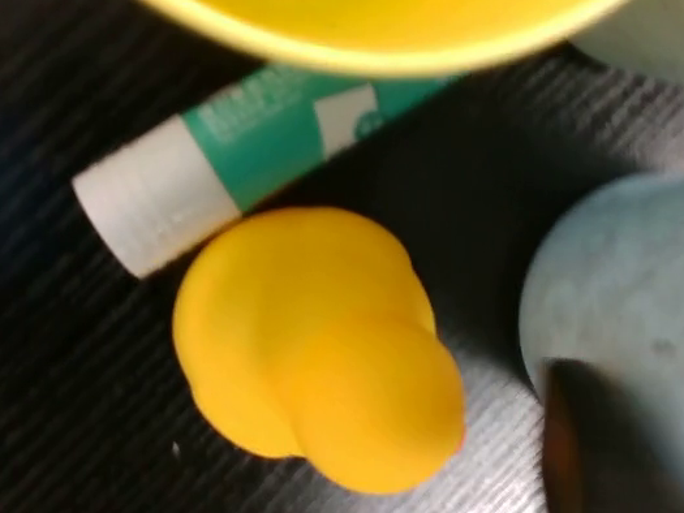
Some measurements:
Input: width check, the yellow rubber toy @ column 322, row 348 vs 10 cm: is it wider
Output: no
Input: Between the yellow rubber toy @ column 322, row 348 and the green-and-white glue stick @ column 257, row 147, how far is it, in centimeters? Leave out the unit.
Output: 3.4
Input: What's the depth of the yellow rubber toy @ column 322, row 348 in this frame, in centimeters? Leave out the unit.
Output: 12.0
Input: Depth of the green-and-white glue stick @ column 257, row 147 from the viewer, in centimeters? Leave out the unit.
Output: 12.9
